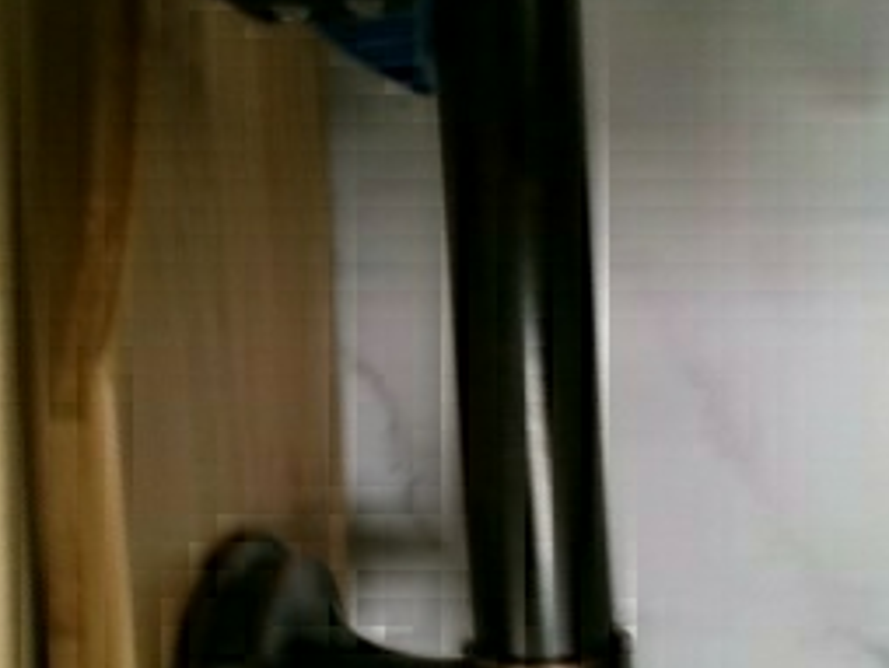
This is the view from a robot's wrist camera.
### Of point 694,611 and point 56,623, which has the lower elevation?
Point 694,611 is lower.

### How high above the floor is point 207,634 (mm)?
It's 97 millimetres up.

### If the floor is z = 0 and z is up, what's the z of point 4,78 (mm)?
Its height is 127 millimetres.

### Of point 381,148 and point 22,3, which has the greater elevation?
It's point 22,3.

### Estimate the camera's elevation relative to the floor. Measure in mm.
The camera is at 240 millimetres.

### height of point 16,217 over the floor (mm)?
It's 126 millimetres up.

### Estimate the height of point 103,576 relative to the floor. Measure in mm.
It's 119 millimetres up.

